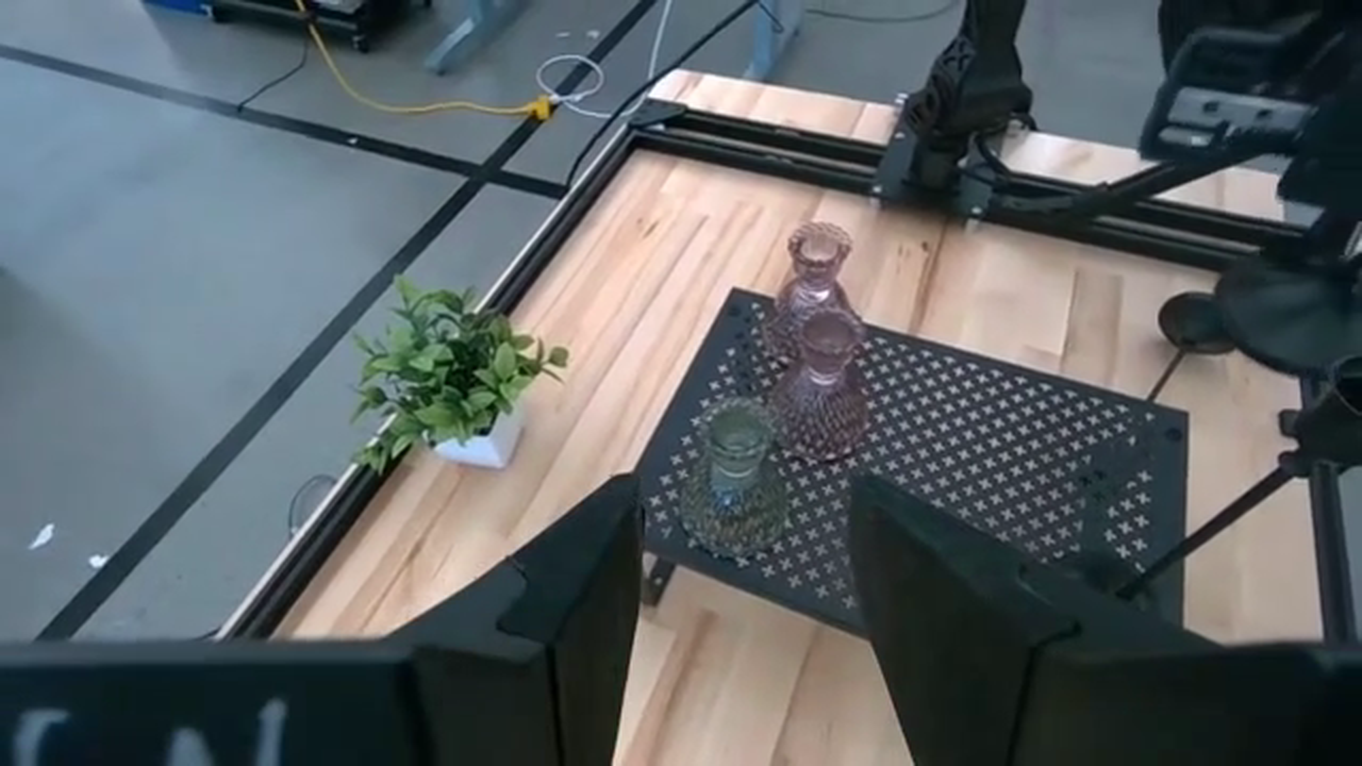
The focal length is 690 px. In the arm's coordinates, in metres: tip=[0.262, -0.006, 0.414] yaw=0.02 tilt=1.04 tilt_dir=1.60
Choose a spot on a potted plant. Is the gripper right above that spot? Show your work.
Potted plant: at (452, 369)
Spot straight below the gripper: below the image
Offset right in the image ≈ -0.191 m
Offset up in the image ≈ 0.286 m
Image right, in the arm's axes = (cos(yaw), sin(yaw)) = (cos(0.02), sin(0.02)) = (1.000, 0.020)
Image up, in the arm's axes = (-sin(yaw), cos(yaw)) = (-0.020, 1.000)
Move = offset right * image right + offset up * image up = -0.191 * (1.000, 0.020) + 0.286 * (-0.020, 1.000) = (-0.197, 0.282) m
New position = tip + move = (0.262, -0.006) + (-0.197, 0.282) = (0.065, 0.276) m
Length of the move = sqrt((-0.197)^2 + 0.282^2) = 0.344 m
Lined up (within 0.02 m)? 0.344 >= 0.02, so no
